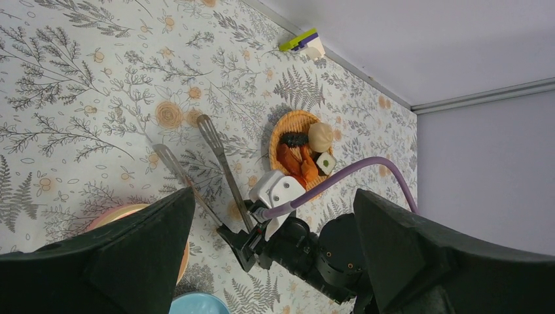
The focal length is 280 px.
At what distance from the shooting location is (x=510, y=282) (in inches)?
2.01

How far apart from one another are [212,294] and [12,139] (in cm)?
31.4

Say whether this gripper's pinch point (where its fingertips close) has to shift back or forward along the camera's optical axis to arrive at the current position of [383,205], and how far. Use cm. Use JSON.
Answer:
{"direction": "back", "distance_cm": 3.6}

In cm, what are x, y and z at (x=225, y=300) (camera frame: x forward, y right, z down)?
(43.7, -8.4, 22.0)

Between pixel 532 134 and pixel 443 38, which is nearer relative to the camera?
pixel 443 38

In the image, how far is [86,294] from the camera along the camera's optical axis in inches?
2.56

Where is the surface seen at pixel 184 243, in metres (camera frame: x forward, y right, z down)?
(0.133, -0.045, 0.040)

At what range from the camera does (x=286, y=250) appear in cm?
34.4

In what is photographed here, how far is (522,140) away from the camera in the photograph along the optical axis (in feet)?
2.588

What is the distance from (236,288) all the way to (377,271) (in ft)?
1.274

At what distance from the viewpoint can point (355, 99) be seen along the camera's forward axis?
0.734 metres

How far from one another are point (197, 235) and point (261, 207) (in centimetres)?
16.4

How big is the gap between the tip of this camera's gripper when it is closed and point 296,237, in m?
0.214

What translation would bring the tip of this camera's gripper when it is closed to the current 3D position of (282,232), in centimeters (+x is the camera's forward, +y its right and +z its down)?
(20.2, 0.7, 7.2)

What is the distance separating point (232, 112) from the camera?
0.473m

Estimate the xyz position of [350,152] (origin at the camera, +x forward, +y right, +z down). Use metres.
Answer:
(0.701, 0.178, -0.018)

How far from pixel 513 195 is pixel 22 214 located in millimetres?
1051

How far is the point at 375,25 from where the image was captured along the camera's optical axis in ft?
1.953

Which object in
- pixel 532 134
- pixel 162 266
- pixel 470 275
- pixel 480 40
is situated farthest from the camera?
pixel 532 134

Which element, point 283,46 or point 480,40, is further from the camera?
point 480,40

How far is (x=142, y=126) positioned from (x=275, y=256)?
0.800ft

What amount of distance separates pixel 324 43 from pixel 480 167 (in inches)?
24.49

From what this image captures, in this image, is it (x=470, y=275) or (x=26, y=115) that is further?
(x=26, y=115)

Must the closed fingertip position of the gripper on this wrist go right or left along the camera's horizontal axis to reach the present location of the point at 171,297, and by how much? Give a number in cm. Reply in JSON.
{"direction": "left", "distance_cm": 4.3}

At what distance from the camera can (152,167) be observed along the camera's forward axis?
1.240 feet

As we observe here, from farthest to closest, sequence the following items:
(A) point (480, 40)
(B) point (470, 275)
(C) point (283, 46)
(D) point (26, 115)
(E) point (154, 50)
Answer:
1. (A) point (480, 40)
2. (C) point (283, 46)
3. (E) point (154, 50)
4. (D) point (26, 115)
5. (B) point (470, 275)

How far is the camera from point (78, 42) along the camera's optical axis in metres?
0.331
